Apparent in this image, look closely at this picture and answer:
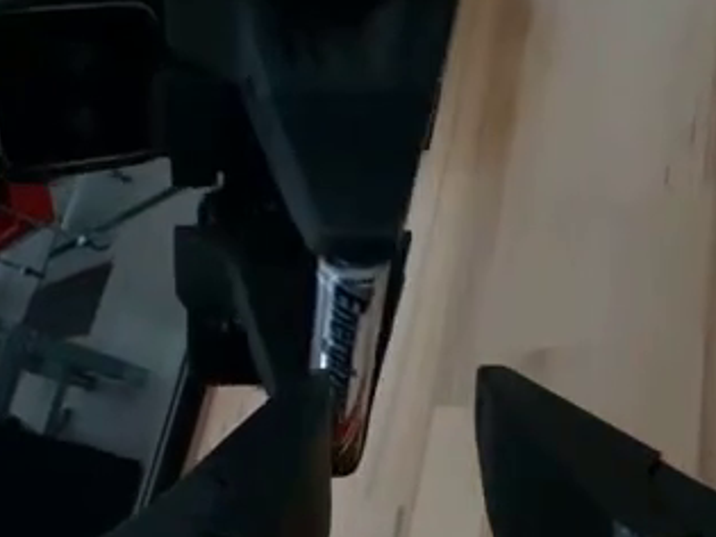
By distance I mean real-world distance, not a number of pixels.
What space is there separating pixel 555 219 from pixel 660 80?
3.04 inches

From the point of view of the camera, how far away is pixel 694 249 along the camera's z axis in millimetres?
293

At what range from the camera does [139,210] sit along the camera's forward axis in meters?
3.65

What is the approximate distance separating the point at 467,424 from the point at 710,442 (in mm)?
114

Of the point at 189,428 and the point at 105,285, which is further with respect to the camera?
the point at 105,285

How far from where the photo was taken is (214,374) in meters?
0.24

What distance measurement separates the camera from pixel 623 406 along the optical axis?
0.950 feet

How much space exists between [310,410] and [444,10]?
91 mm

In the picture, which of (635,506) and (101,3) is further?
(101,3)

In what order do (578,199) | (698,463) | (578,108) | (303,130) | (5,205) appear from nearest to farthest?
(303,130) < (698,463) < (578,199) < (578,108) < (5,205)

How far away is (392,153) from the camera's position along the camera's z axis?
12.1cm

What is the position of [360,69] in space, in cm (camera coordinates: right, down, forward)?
(0.0, -3.6, 13.3)

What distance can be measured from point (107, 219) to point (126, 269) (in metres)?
0.67

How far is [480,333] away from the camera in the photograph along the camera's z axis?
365mm

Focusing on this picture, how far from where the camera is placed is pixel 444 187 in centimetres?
43.5

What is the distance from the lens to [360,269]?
0.349 feet

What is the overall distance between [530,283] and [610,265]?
4.2 cm

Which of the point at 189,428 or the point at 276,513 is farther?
the point at 189,428

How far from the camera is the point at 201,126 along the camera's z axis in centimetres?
19.0

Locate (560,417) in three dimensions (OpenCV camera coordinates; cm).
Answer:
(2.4, 1.8, 8.7)

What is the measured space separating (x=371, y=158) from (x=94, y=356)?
2.90 meters

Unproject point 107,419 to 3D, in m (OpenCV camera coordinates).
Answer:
(-1.008, 0.609, 2.910)

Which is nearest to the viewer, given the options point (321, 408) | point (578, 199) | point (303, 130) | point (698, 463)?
point (321, 408)
